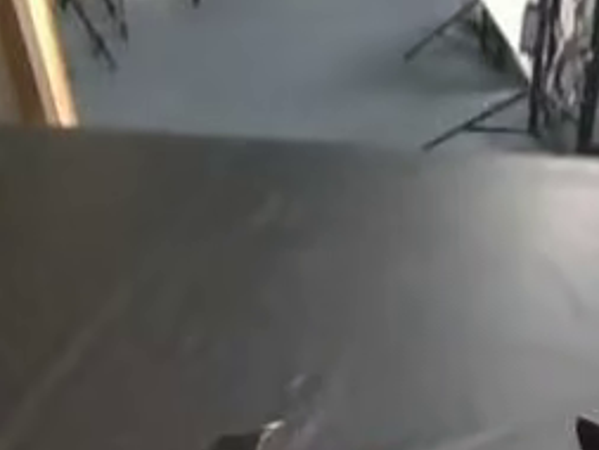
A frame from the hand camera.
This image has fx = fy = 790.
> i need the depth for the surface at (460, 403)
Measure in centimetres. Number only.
32.5
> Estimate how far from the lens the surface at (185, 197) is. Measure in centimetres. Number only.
51.1
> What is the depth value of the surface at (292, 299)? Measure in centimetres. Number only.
40.3
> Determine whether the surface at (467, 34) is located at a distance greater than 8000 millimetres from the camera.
No
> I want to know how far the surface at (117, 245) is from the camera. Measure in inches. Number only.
18.3
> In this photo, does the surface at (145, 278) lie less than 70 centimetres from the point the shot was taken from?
Yes
